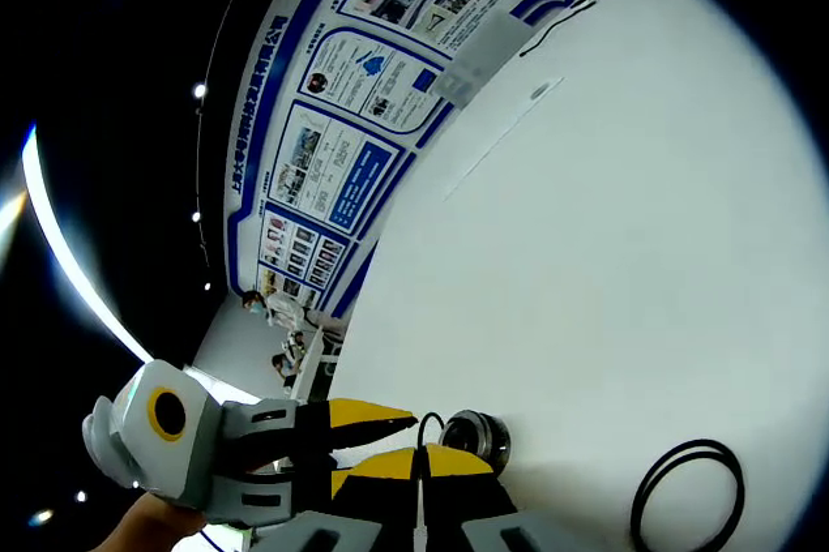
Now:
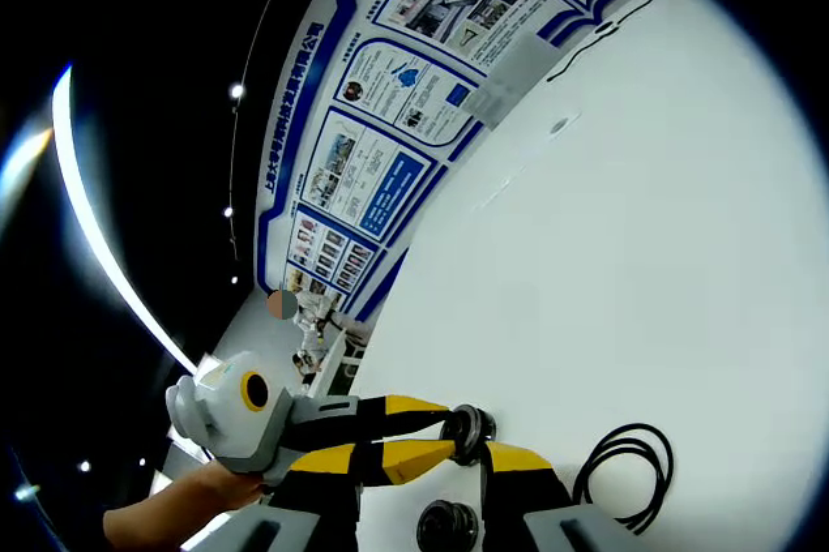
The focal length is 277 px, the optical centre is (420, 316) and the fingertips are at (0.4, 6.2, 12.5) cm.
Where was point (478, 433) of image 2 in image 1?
[491, 444]
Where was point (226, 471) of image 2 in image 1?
[167, 506]
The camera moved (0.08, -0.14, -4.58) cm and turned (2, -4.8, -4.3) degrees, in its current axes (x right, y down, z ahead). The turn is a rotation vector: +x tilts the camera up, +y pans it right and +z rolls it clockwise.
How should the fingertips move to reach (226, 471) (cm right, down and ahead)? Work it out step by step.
Match in image 1: (167, 506)
Lens distortion: too large to triangulate
Depth: about 15.2 cm
Right of the camera: about -15.3 cm
Down from the camera: about 12.2 cm
Offset = (right, down, depth) - fingertips = (-15.3, 12.2, 15.2) - (0.4, 6.2, 12.5) = (-15.7, 6.0, 2.7) cm
Is that point where the fingertips would close? no
